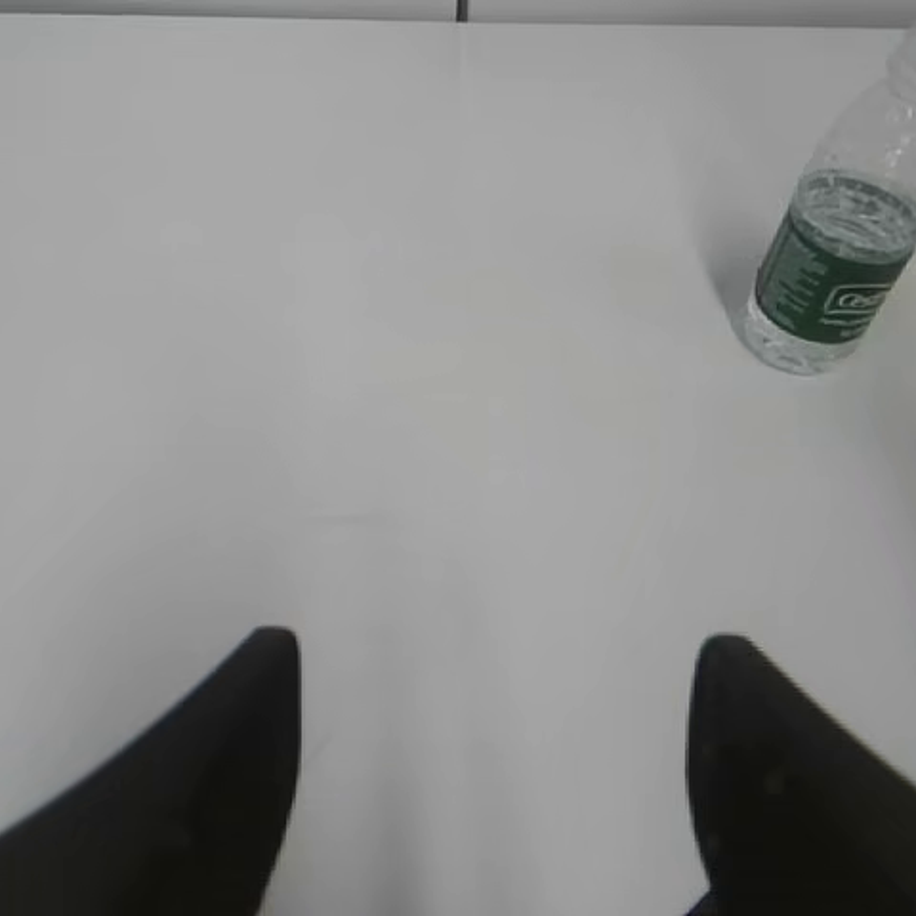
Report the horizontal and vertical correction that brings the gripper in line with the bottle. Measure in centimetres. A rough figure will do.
Right by 15cm / up by 1cm

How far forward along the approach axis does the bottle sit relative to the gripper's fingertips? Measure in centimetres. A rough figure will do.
32cm

